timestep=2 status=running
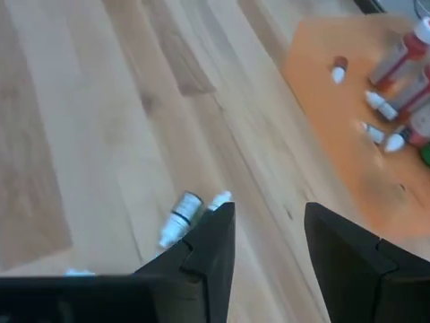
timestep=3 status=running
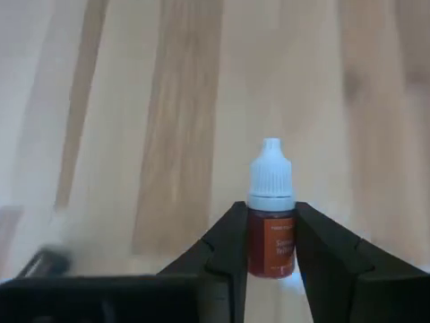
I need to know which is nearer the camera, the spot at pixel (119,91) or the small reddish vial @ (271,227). The small reddish vial @ (271,227)
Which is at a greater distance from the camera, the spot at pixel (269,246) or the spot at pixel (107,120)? The spot at pixel (107,120)
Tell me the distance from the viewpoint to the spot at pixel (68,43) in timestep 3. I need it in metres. ~0.230 m
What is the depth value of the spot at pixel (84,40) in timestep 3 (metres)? ~0.229 m
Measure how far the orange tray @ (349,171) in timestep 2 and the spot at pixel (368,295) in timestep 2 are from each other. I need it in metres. ~0.254 m
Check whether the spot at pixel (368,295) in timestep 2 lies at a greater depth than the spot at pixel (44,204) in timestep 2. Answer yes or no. No
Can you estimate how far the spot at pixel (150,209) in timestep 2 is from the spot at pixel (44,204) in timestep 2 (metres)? ~0.081 m
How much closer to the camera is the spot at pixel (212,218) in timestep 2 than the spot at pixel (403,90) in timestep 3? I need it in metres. 0.100 m
